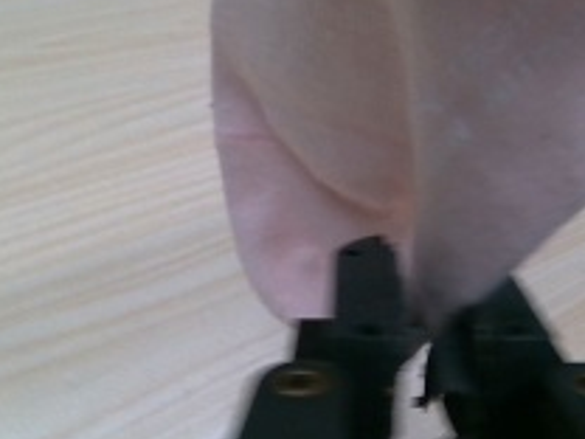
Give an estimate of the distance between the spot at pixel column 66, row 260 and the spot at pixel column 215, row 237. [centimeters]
4.9
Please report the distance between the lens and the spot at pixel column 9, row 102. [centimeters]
27.5
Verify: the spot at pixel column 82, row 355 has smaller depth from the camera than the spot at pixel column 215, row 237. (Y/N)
Y
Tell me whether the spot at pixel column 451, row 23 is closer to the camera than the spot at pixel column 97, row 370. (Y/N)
Y
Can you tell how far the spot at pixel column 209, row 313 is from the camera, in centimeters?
19.7
